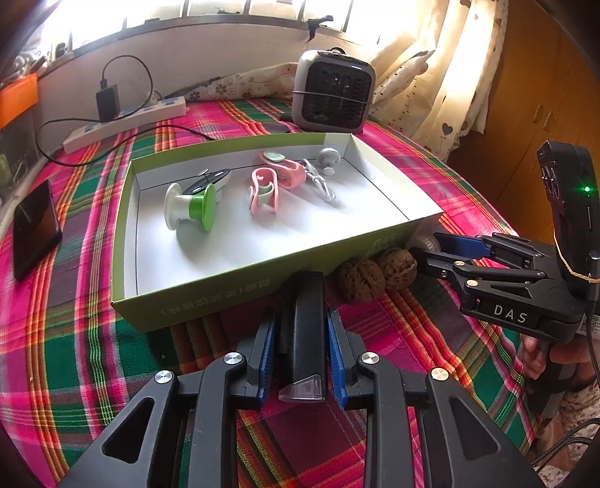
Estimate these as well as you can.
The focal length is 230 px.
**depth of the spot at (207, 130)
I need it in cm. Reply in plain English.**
The spot at (207, 130) has a depth from the camera of 28.0 centimetres.

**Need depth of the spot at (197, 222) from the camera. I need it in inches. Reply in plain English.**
The depth of the spot at (197, 222) is 6.4 inches.

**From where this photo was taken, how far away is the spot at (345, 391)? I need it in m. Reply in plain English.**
The distance from the camera to the spot at (345, 391) is 0.066 metres.

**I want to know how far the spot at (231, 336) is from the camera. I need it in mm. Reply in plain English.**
From the lens, the spot at (231, 336) is about 118 millimetres away.

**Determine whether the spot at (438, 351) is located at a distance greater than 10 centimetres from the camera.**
yes

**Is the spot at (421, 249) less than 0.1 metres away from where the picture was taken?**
no

